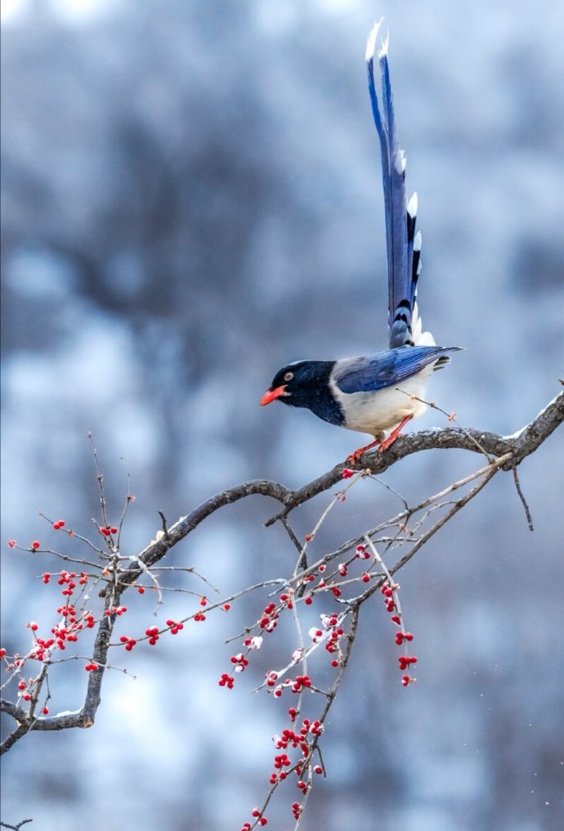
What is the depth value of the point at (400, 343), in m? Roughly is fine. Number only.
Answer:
1.6
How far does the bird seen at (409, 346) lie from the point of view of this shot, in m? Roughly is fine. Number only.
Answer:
1.6
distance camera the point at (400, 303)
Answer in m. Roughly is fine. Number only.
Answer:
1.6
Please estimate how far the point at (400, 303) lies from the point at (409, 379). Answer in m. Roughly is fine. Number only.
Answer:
0.1
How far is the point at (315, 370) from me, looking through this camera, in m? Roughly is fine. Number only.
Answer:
1.6
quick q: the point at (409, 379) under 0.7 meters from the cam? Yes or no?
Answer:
No.
